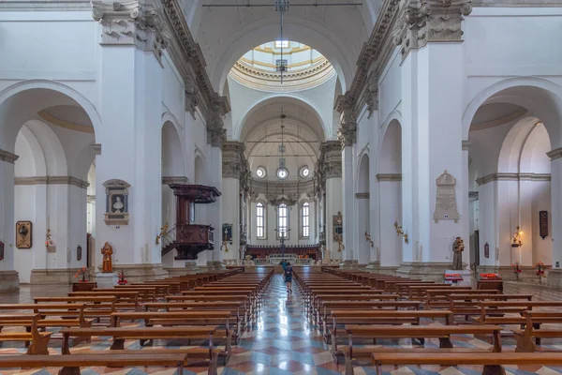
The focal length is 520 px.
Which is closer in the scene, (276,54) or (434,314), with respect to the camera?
(434,314)

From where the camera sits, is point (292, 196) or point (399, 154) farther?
point (292, 196)

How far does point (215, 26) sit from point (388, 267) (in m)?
14.8

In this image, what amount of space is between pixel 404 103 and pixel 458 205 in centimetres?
368

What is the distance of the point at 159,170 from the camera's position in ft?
53.3

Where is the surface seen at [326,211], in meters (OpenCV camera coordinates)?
(3.49, 1.83, 40.12)

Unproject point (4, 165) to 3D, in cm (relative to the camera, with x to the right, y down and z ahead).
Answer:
(-830, -66, 1567)

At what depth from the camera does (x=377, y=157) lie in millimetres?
21391

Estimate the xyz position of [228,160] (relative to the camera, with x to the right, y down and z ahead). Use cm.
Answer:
(-402, -203, 3975)

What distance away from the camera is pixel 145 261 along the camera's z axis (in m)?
14.8

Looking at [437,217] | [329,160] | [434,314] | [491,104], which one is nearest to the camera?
[434,314]

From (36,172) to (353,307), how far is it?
56.6 ft

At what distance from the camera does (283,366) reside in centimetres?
595

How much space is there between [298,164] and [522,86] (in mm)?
43695

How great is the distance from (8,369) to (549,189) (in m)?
20.0

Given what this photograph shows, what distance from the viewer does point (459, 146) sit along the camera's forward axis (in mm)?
14430

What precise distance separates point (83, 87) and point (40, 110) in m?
3.15

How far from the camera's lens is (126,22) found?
14766 mm

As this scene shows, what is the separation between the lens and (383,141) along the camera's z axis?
2034 centimetres

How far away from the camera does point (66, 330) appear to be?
5012mm

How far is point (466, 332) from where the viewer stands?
16.5ft

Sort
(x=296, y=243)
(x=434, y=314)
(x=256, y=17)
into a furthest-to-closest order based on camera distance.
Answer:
(x=296, y=243), (x=256, y=17), (x=434, y=314)

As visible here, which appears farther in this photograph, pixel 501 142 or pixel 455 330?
pixel 501 142
